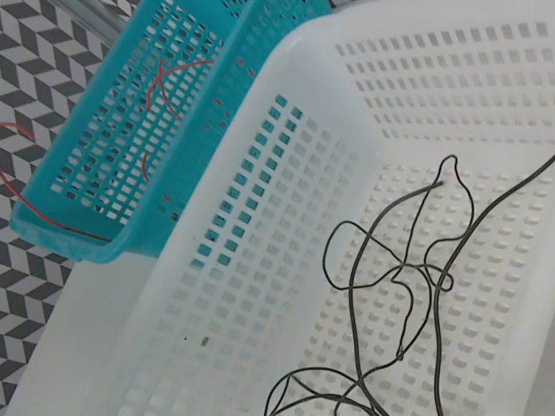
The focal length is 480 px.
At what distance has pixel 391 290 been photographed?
35.1cm

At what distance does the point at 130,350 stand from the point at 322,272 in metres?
0.151

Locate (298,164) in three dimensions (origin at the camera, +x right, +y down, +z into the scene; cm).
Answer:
(2.1, -3.2, 40.8)

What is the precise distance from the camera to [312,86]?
407 mm

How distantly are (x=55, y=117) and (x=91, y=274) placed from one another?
9.20 inches

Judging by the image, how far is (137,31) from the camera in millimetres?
669

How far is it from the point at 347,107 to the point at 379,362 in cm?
20.6

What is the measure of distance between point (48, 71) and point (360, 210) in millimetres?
568

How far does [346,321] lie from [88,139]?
0.405m

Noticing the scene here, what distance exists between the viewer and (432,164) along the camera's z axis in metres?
0.372

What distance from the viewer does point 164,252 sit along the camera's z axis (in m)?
0.370

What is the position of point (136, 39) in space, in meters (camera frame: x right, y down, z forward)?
(-0.155, -0.186, 0.671)

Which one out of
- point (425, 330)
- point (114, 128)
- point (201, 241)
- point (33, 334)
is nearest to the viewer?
point (425, 330)

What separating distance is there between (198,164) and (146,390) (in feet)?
0.598

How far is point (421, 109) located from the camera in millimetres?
365

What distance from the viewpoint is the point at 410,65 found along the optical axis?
0.340 metres

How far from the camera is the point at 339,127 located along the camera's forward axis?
422 mm

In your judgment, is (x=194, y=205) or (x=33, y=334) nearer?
(x=194, y=205)

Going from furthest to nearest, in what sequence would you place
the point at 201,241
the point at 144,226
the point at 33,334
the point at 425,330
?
the point at 33,334
the point at 144,226
the point at 201,241
the point at 425,330

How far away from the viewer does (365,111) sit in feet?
1.360

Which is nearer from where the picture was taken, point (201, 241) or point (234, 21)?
point (201, 241)

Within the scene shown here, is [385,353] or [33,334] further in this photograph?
[33,334]

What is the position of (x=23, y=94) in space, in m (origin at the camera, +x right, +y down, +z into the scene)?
(-0.320, -0.137, 0.791)
